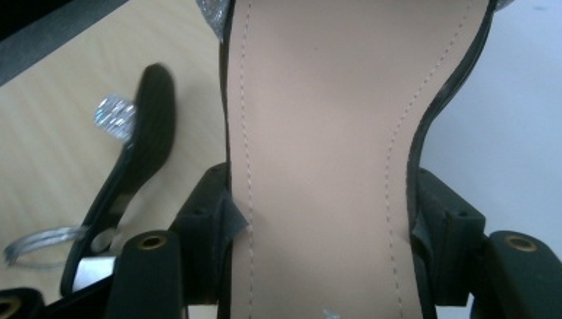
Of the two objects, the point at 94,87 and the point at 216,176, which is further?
the point at 94,87

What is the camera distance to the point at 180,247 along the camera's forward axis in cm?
7.1

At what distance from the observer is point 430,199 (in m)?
0.08

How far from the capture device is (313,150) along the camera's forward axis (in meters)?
0.08

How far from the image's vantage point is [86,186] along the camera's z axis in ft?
1.17

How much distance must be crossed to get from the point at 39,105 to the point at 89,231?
0.707 ft

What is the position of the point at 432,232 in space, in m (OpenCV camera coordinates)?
(0.036, 0.018, 0.075)

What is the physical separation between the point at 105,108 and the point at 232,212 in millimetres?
241

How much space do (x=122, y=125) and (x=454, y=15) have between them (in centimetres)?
25.7

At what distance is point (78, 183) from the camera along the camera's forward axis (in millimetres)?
357

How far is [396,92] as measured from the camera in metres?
0.08

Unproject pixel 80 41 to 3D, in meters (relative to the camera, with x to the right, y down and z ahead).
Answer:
(-0.256, -0.151, 0.404)

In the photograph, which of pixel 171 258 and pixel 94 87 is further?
pixel 94 87

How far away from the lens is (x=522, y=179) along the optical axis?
1.012 ft

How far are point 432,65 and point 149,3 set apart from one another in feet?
1.41

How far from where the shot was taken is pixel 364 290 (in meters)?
0.08

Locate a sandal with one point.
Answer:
(326, 154)

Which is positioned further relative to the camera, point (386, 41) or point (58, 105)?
point (58, 105)
